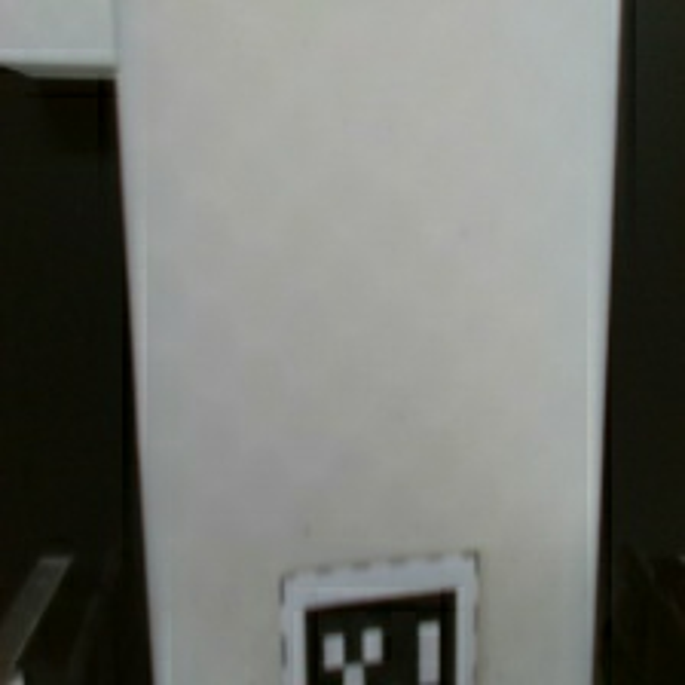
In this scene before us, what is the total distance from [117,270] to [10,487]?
7.5 centimetres

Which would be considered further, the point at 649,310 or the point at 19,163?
the point at 649,310

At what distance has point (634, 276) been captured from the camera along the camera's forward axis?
0.779 ft

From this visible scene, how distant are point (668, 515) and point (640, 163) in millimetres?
104

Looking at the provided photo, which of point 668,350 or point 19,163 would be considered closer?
point 19,163

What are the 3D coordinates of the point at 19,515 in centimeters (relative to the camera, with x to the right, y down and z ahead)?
(-14.9, 4.6, 22.0)

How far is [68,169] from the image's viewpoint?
208 mm

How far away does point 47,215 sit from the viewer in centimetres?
20.9

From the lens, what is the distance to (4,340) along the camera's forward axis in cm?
21.2

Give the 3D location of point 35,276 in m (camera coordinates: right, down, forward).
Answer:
(-0.136, -0.015, 0.211)

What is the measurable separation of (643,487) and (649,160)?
93 millimetres

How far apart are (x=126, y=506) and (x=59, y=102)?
0.104 metres

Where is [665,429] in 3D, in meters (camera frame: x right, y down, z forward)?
(0.163, 0.027, 0.248)

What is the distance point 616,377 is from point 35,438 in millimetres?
276

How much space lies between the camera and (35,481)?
0.219 meters

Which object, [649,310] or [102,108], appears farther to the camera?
[649,310]

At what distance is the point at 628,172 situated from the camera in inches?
9.11

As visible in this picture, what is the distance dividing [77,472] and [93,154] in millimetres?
81

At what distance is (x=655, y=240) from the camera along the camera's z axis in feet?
0.778

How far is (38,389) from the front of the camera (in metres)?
0.216

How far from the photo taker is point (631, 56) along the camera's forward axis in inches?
8.89
